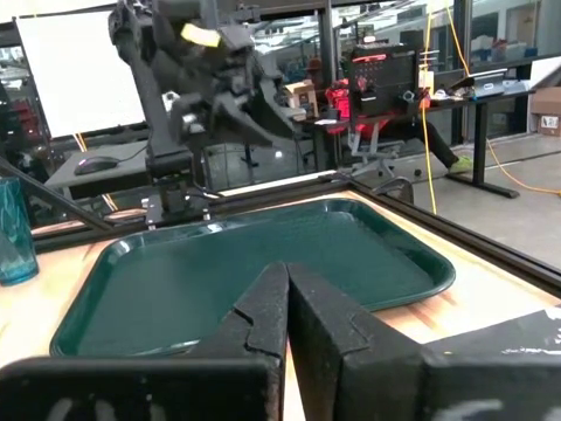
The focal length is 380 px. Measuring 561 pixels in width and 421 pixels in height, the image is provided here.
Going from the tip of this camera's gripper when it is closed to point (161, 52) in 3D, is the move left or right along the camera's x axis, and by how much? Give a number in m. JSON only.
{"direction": "left", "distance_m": 0.156}

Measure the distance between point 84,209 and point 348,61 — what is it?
1.909 meters

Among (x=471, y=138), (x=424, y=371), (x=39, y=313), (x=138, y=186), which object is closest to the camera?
(x=424, y=371)

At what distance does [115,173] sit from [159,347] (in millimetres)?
757

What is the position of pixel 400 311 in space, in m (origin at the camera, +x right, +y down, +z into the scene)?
(0.123, 0.105, 0.399)

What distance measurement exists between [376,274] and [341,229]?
0.155 m

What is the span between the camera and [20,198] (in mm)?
566

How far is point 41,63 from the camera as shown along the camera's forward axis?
2.792 metres

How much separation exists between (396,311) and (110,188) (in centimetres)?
87.8

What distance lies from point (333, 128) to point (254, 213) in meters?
1.836

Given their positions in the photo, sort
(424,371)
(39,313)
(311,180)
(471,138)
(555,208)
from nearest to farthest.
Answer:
(424,371) → (39,313) → (311,180) → (555,208) → (471,138)

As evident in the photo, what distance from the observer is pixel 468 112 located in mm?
3785

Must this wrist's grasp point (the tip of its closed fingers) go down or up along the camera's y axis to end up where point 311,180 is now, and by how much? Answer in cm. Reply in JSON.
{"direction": "up", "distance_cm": 8.6}

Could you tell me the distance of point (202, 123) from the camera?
0.443 m

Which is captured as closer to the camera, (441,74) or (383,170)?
(441,74)

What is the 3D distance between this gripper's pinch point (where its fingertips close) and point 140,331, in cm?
36.9

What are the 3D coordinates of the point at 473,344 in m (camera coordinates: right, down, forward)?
(0.134, 0.093, 0.270)

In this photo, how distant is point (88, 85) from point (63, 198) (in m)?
2.684

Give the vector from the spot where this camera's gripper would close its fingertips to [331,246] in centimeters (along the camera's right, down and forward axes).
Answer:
(7.1, 3.4, 45.7)

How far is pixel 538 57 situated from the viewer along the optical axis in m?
3.861

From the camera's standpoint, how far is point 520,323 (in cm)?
30.0

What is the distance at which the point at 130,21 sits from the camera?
2.084 feet

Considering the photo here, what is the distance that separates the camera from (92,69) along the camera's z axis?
2896 mm

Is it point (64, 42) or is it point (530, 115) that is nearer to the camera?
point (64, 42)

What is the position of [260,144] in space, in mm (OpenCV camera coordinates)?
(-24, -77, 436)

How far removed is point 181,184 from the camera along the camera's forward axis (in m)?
0.729

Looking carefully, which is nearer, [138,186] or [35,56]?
[138,186]
